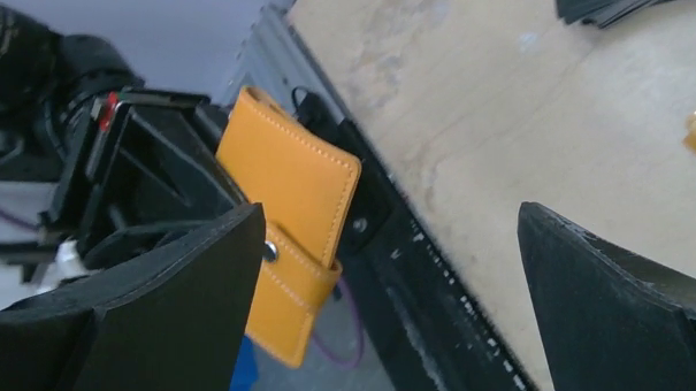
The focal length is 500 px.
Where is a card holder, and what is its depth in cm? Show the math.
Location: (293, 174)
Endpoints: (255, 341), (295, 121)
Apparent size = √((295 - 255)² + (341 - 121)²) = 224 px
Physical size ≈ 9.7 cm
Distance = focal length · physical size / apparent size = 500 · 9.7 / 224 = 21.7 cm
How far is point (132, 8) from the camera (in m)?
0.628
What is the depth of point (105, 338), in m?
0.066
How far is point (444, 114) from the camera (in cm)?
46.5
